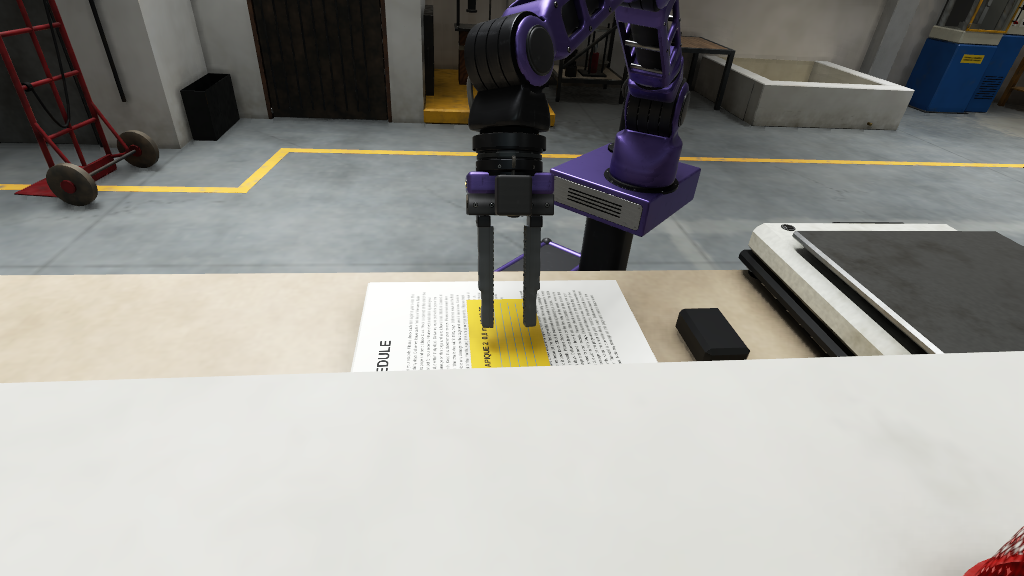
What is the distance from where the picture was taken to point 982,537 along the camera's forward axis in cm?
16.7

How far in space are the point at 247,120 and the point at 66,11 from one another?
3.953ft

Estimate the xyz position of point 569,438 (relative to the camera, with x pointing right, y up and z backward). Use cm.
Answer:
(2.1, -5.4, -19.0)

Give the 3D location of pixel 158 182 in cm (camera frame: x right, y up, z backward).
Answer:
(-202.0, 60.3, -302.8)

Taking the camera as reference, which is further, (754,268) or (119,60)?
(119,60)

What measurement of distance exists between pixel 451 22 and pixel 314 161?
265.4 centimetres

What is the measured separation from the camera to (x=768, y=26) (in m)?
5.628

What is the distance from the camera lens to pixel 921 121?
538.7 cm

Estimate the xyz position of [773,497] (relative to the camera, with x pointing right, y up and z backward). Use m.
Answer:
(0.086, -0.069, -0.174)

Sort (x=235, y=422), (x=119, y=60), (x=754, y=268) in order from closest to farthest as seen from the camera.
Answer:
(x=235, y=422), (x=754, y=268), (x=119, y=60)

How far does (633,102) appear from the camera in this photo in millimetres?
1012

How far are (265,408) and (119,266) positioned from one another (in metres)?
2.647

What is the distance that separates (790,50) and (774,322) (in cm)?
639.8

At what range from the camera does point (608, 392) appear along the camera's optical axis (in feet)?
0.691

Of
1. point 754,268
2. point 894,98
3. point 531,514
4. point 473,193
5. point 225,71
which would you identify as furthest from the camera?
point 894,98

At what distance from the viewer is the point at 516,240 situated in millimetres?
2716

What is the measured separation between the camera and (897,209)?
3.387 m

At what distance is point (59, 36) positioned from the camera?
305.5 cm

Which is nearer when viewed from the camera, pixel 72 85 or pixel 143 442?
pixel 143 442

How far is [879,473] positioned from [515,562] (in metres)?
0.133

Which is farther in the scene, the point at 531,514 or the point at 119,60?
the point at 119,60

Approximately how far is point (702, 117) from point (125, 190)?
4552 millimetres

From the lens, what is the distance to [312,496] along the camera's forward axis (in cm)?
16.4
